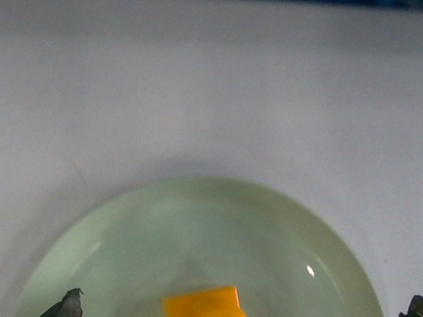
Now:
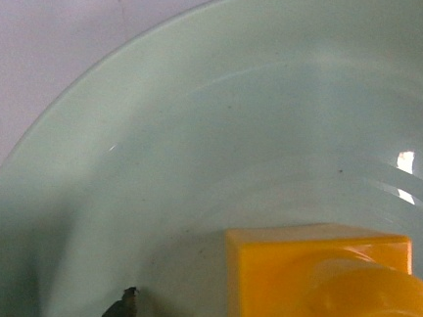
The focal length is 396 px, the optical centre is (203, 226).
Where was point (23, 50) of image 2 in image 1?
[31, 209]
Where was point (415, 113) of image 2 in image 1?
[239, 225]
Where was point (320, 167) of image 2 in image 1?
[197, 256]
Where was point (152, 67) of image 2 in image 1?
[107, 217]
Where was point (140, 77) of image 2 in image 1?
[101, 222]
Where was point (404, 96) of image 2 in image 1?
[232, 218]
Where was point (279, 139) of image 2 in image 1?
[174, 244]
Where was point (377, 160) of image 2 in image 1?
[225, 250]
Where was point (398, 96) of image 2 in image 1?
[229, 218]
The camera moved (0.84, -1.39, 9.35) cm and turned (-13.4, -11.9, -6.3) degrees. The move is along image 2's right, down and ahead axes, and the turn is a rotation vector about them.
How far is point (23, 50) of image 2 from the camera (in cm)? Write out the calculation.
In image 1: (31, 209)
Lens distortion: small
Without the rotation = (31, 209) rotated by (13.4, 11.9, 6.3) degrees = (125, 103)
Disparity in x = 125 - 23 = 102 px
Pixels from centre = 125 - 203 = -78 px
Depth = (focal length × move right - pixels from centre × move ahead) / disparity = (396 × 0.84 - (-78) × 9.35) / 102 = (332.64 - (-729.3)) / 102 = 1061.94 / 102 = 10.4 cm
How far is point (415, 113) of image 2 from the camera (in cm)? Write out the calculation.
In image 1: (239, 225)
Lens distortion: small
Without the rotation = (239, 225) rotated by (13.4, 11.9, 6.3) degrees = (332, 137)
Disparity in x = 332 - 415 = -83 px
Pixels from centre = 332 - 203 = 129 px
Depth = (focal length × move right - pixels from centre × move ahead) / disparity = (396 × 0.84 - 129 × 9.35) / (-83) = (332.64 - 1206.15) / (-83) = -873.51 / (-83) = 10.5 cm
